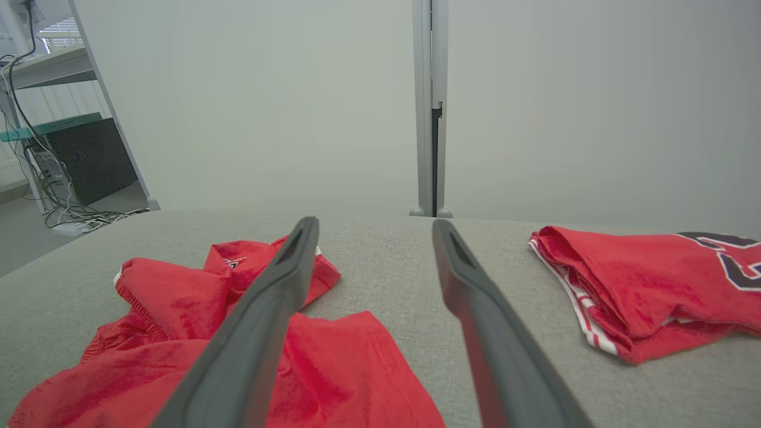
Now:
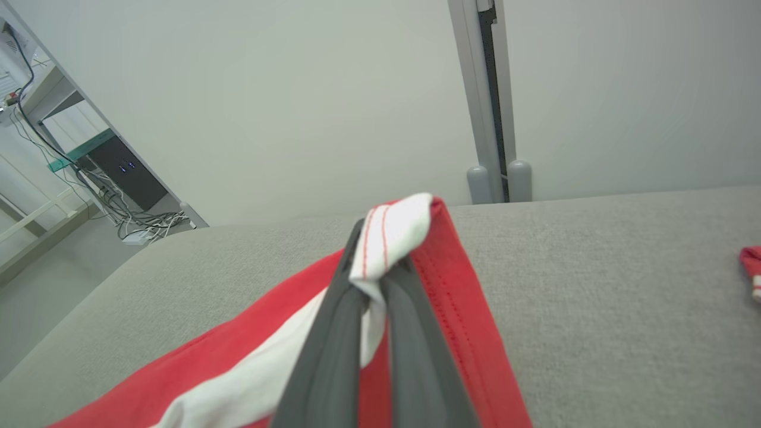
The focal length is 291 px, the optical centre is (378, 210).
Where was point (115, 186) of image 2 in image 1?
[61, 173]
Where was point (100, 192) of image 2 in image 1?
[40, 175]
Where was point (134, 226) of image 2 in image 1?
[67, 217]
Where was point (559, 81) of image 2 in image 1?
[474, 161]
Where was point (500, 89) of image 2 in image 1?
[438, 158]
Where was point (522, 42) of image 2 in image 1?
[454, 133]
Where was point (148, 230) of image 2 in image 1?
[87, 223]
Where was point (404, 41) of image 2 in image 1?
[384, 114]
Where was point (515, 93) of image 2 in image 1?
[447, 163]
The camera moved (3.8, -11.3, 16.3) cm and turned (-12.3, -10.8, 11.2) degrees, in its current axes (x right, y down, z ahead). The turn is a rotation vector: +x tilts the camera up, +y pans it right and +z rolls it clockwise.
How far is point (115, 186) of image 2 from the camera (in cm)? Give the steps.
Same point in image 1: (61, 173)
Lens distortion: too large to triangulate
Estimated depth ≈ 167.0 cm
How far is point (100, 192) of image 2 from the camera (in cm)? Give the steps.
Same point in image 1: (40, 175)
Lens distortion: too large to triangulate
Estimated depth ≈ 172.9 cm
